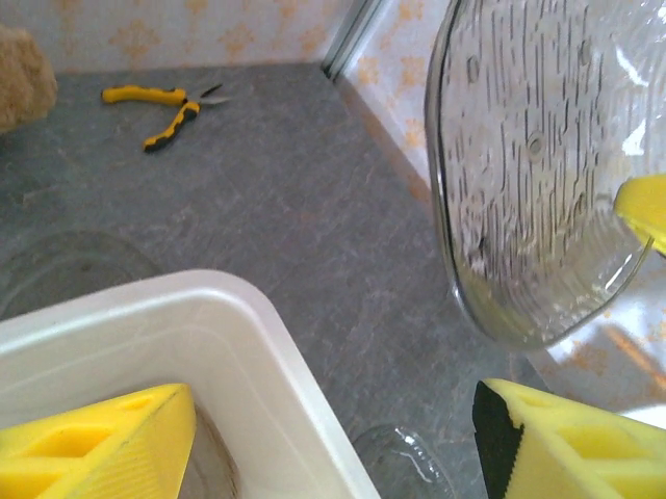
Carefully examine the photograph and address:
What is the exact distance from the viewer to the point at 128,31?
0.470 m

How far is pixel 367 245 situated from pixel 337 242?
45 millimetres

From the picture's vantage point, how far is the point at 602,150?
182mm

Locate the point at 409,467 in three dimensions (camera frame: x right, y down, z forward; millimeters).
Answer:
(84, 224, 420)

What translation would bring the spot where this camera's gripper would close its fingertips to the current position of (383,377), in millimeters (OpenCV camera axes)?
(61, 108, 364)

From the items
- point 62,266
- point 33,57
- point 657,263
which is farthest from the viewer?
point 657,263

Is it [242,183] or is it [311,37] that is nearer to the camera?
[242,183]

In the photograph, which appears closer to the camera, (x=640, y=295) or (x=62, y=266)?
(x=62, y=266)

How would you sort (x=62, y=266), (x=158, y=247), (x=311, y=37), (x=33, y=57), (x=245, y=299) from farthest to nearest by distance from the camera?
(x=311, y=37) > (x=158, y=247) > (x=62, y=266) > (x=33, y=57) > (x=245, y=299)

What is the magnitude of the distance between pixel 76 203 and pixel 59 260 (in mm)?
64

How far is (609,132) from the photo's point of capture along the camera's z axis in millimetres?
181

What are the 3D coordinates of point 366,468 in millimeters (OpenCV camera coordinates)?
(38, 214, 400)

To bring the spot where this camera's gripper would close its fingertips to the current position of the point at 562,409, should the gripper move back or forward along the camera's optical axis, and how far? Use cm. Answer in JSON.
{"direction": "back", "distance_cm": 2.0}

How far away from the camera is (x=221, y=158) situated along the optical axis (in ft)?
1.650

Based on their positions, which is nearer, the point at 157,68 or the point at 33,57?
the point at 33,57

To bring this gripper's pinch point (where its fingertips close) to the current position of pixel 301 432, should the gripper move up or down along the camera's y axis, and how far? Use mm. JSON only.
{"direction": "down", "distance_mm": 70}

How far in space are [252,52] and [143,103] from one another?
0.659 feet

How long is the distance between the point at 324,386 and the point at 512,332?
29.7 cm

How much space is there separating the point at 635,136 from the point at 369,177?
0.441 metres

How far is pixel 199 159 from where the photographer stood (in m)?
0.487

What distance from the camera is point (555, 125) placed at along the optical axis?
0.167m

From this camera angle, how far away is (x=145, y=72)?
1.689 ft

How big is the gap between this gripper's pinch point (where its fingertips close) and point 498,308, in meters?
0.088

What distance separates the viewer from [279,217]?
1.639 ft

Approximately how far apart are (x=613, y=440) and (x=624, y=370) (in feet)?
2.023

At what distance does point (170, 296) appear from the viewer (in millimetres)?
214

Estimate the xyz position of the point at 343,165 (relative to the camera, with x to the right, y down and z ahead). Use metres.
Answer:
(0.023, -0.124, 0.600)
